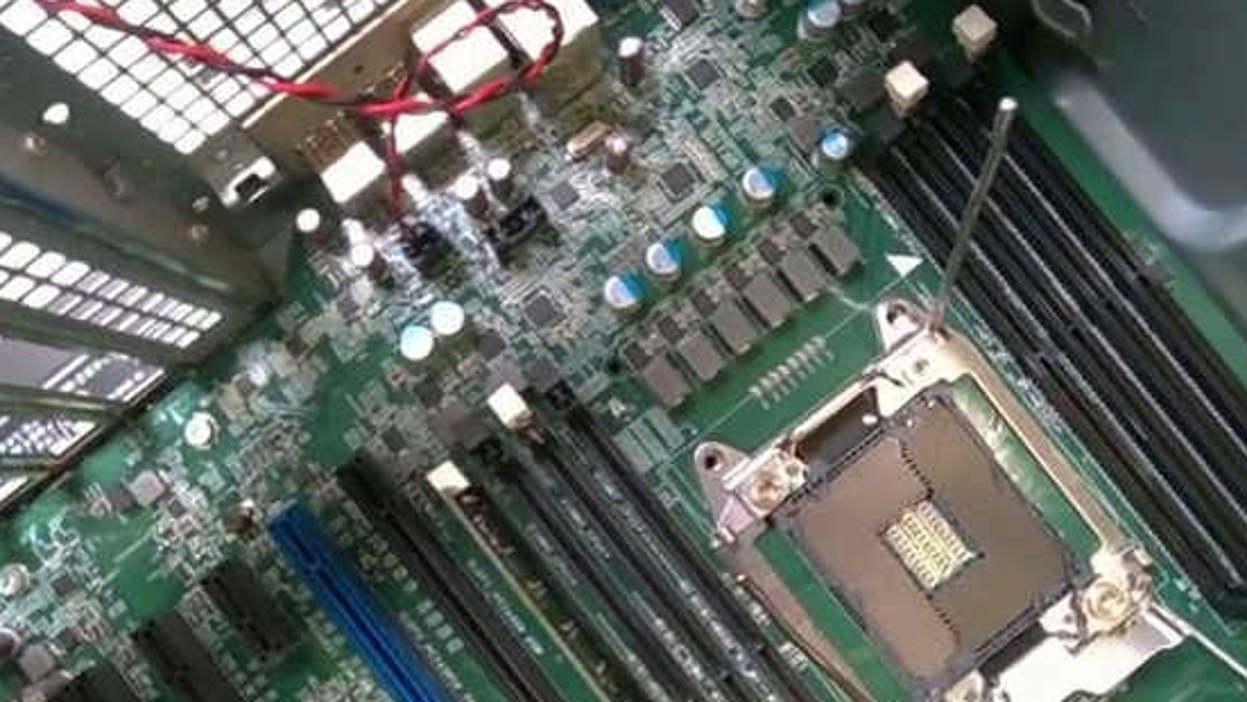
### The ram is not as close as the empty CPU socket to which side edge of the photo, right or left?
Right.

### If a robot sorting these two by position mixed up its rule and ordered them right-to-left instead of left-to-right, which comes first, the empty CPU socket or the ram?
The empty CPU socket.

